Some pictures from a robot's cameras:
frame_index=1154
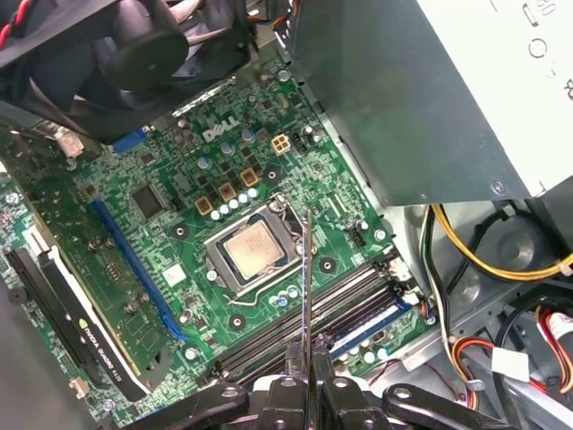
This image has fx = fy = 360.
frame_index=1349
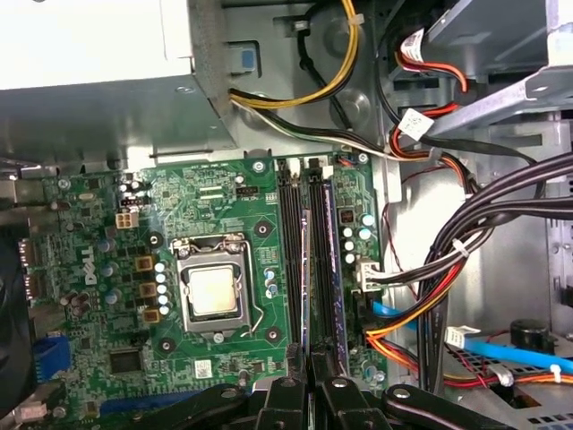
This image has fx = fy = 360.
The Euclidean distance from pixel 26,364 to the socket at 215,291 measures 11 cm.
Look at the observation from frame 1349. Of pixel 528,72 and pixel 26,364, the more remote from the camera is pixel 528,72.
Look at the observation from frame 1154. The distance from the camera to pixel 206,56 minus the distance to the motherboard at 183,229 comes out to -6 cm.
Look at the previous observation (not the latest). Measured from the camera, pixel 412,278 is 24 cm away.
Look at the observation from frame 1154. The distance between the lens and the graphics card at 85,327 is 18 cm.
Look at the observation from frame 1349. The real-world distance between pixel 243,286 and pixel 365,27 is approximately 20 cm.
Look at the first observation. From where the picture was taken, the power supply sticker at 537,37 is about 11 cm away.
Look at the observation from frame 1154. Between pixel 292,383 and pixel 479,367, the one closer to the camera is pixel 292,383.
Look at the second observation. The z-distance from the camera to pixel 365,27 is 25 cm.
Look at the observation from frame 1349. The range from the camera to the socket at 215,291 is 24 cm.
